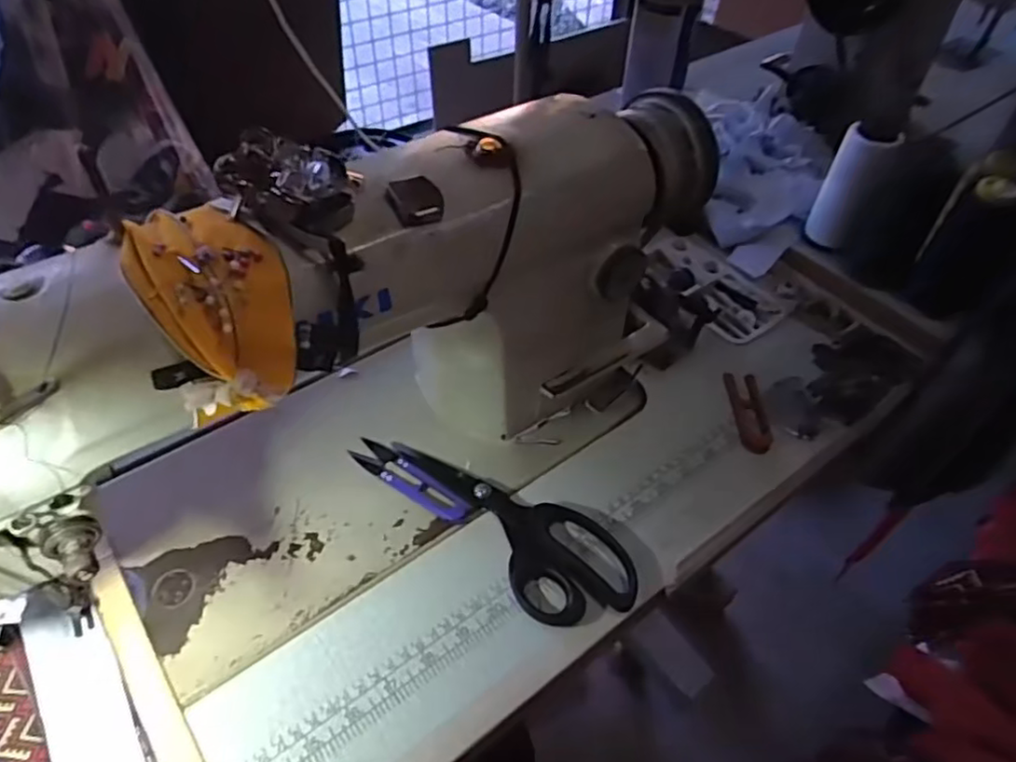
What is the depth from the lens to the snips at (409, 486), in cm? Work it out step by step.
Edges: (363, 442), (470, 516)
True span across the view ≈ 9.4 cm
Span in pixels = √((470 - 363)² + (516 - 442)²) = 130 px
Focal length ≈ 650 px
Distance = focal length · true span / span in pixels = 650 · 9.4 / 130 = 47.0 cm
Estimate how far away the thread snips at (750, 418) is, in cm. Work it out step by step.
Edges: (732, 373), (755, 454)
True span across the view ≈ 6.7 cm
Span in pixels = √((755 - 732)² + (454 - 373)²) = 84 px
Distance = focal length · true span / span in pixels = 650 · 6.7 / 84 = 51.8 cm
